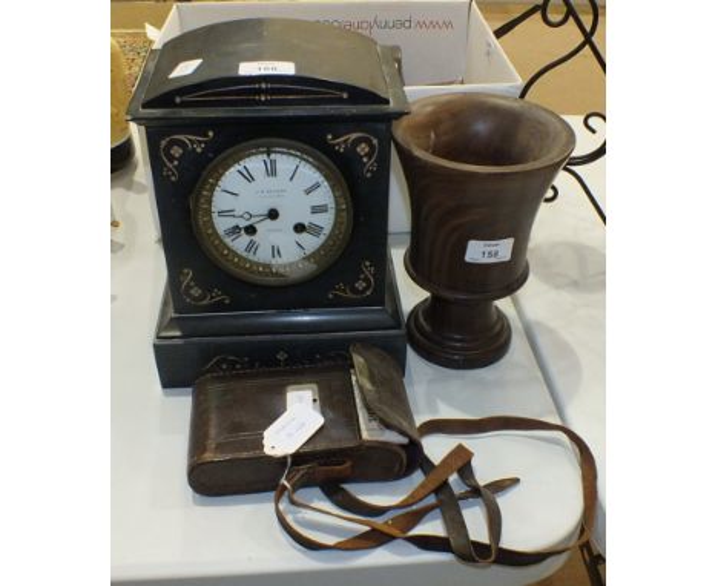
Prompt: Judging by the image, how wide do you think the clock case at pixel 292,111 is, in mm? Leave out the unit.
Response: 186

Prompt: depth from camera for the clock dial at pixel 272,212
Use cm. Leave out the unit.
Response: 86.7

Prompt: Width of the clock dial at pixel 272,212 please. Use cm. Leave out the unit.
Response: 12.7

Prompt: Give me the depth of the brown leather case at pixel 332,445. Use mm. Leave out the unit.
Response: 827

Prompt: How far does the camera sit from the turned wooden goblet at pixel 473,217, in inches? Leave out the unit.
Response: 33.8

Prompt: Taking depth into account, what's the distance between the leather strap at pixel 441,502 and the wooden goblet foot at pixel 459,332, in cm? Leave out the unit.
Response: 17.8

